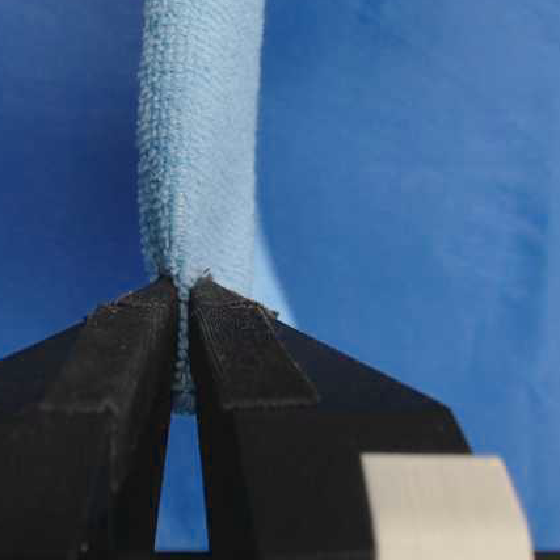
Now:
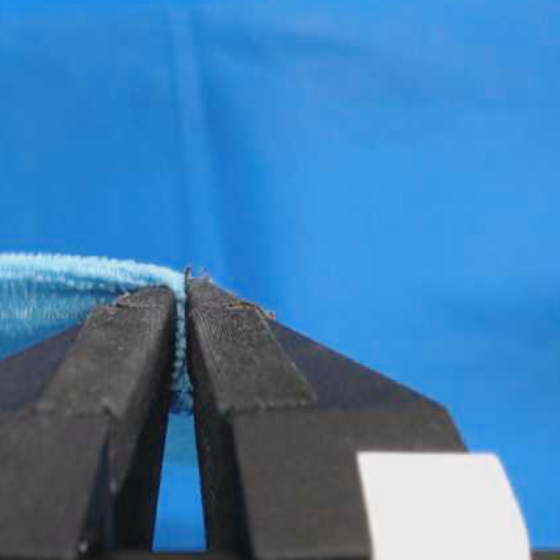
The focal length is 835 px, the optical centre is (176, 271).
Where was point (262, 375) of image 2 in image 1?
on the gripper
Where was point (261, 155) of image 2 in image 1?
out of view
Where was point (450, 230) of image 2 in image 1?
out of view
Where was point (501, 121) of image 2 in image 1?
out of view
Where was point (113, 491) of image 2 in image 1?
on the gripper
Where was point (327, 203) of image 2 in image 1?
out of view
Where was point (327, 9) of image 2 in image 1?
out of view
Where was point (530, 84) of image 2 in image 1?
out of view
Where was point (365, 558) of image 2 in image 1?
on the gripper
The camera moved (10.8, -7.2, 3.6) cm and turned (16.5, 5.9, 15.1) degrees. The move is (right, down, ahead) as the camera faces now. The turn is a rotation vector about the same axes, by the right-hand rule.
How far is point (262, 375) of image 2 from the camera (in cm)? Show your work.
Same point in image 1: it moves with the camera, so can't triangulate
Depth by eye: about 10.5 cm
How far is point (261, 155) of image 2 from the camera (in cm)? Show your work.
Same point in image 1: out of view, so can't triangulate
Depth by eye: about 33.6 cm
